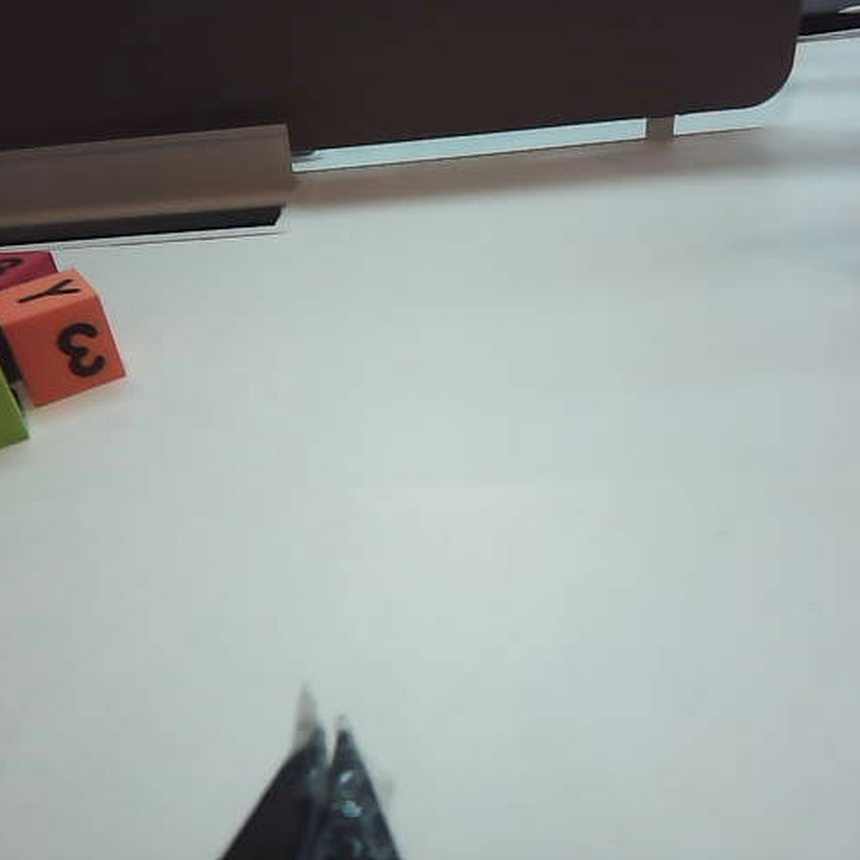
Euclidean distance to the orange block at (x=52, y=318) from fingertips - 382 millimeters
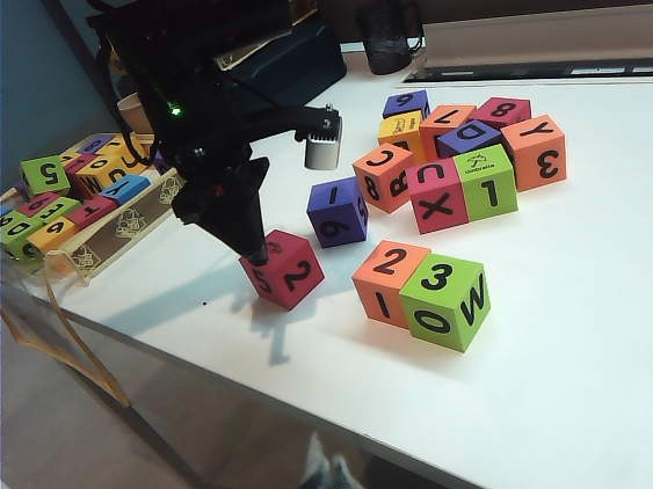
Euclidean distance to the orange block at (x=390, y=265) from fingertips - 340 millimeters
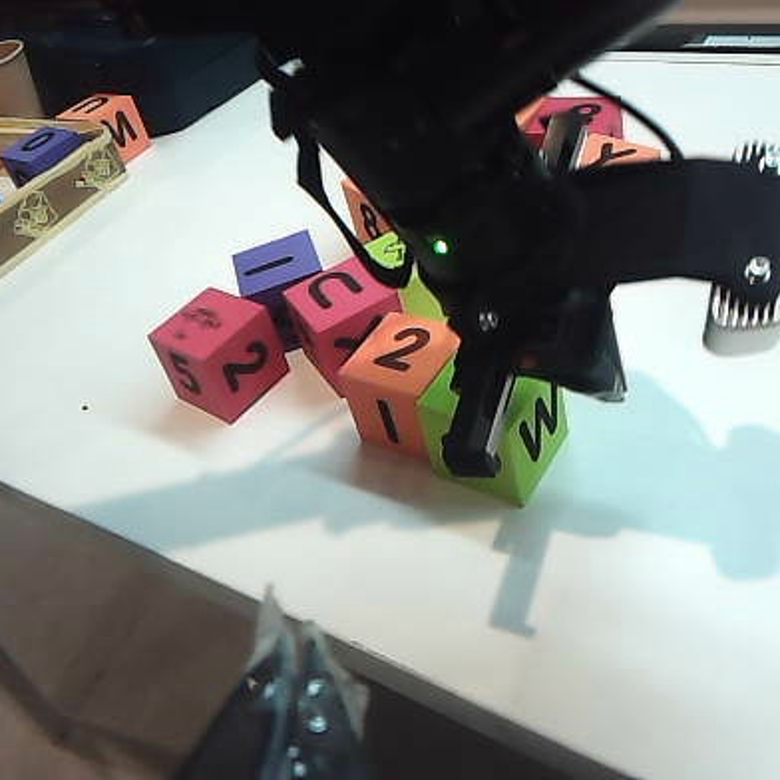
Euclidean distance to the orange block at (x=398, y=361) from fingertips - 350 millimeters
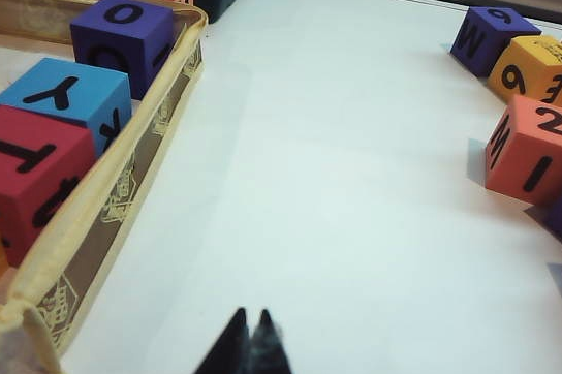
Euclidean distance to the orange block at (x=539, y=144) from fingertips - 258 millimeters
